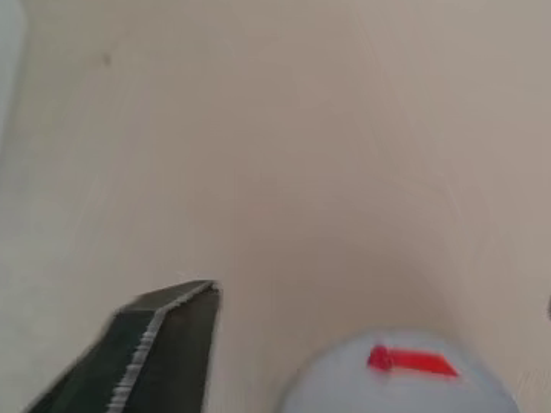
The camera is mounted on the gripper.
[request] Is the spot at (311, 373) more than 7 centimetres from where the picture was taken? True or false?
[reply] true
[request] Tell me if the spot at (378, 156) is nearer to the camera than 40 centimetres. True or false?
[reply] true
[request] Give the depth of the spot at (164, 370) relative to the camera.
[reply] 7 centimetres
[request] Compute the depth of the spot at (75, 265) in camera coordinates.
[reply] 15 centimetres
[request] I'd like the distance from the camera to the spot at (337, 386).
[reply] 10 centimetres
